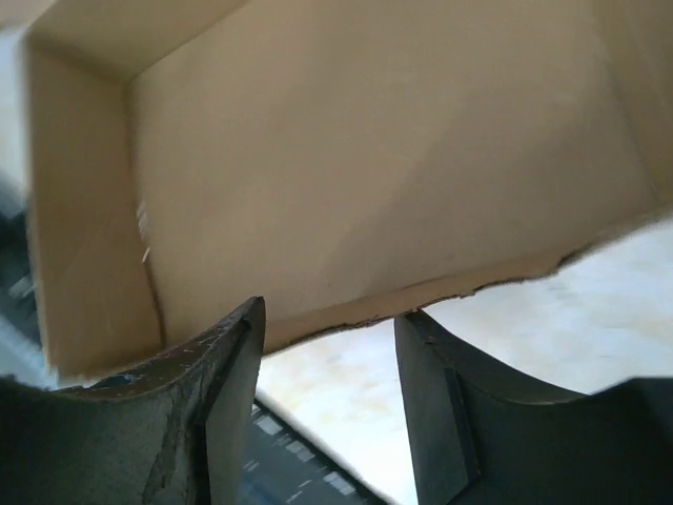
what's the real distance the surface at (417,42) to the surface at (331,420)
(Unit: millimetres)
235 millimetres
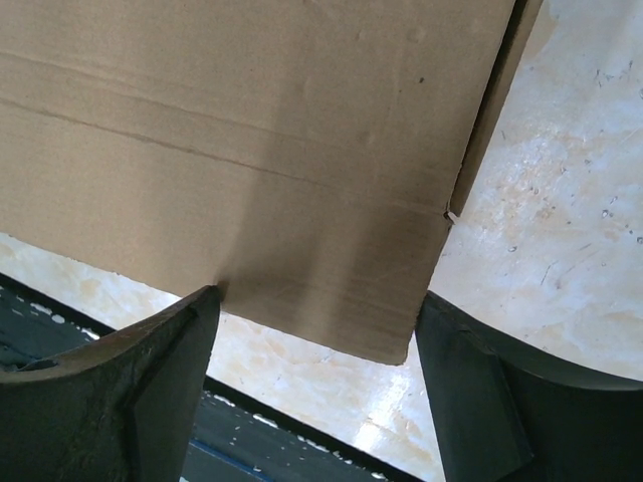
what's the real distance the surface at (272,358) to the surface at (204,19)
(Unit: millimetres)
214 millimetres
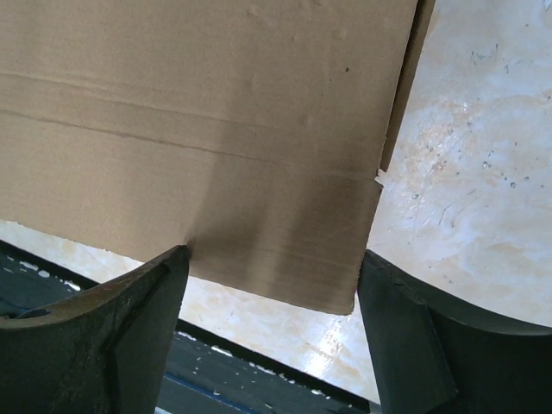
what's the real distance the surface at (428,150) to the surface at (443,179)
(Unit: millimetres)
21 millimetres
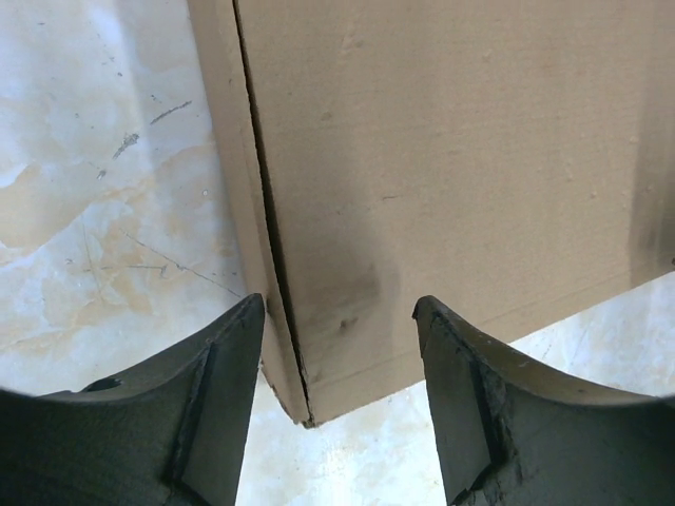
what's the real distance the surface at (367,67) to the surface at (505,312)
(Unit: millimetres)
128 millimetres
